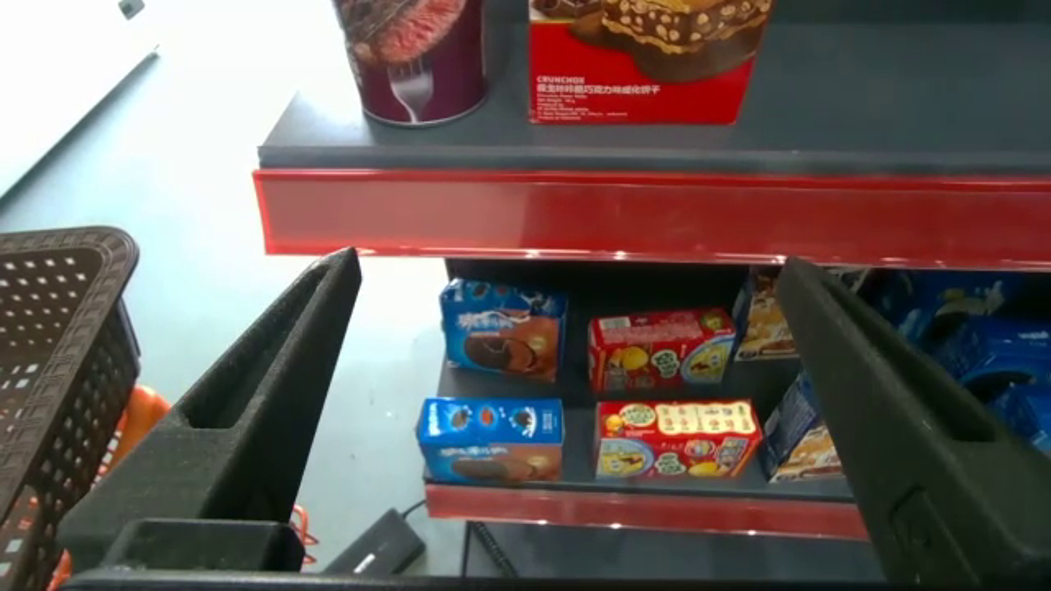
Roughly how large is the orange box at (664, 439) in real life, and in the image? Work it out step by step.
Real span ≈ 15.1 cm
Edge pixels: (596, 439), (761, 439)
Span in the image = 761 - 596 = 165 px
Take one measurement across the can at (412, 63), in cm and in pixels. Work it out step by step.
Real span ≈ 6.0 cm
Edge pixels: (350, 63), (483, 63)
Span in the image = 483 - 350 = 133 px
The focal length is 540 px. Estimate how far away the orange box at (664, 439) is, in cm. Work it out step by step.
Depth = focal length · real span / span in the image = 540 · 15.1 / 165 = 49.4 cm
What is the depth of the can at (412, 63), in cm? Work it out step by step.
Depth = focal length · real span / span in the image = 540 · 6.0 / 133 = 24.4 cm
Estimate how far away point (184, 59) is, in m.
2.529
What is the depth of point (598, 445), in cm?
50.9
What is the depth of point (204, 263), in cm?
171.4
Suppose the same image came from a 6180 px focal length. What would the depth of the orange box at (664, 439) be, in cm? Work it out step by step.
Depth = focal length · real span / span in the image = 6180 · 15.1 / 165 = 565.6 cm
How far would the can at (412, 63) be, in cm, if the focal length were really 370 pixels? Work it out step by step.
Depth = focal length · real span / span in the image = 370 · 6.0 / 133 = 16.7 cm
